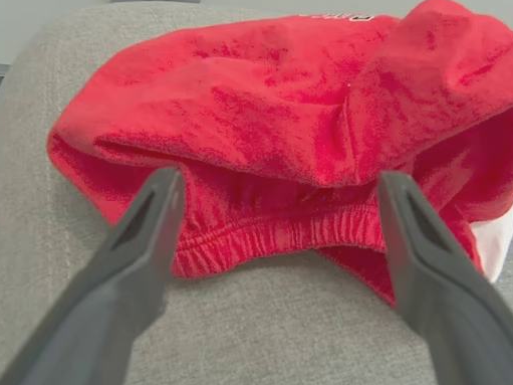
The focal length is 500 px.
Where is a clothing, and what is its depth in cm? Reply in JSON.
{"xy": [286, 106], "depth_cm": 17.8}
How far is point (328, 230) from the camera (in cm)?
19.5
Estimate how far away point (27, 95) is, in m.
0.300
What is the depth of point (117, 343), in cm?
7.6
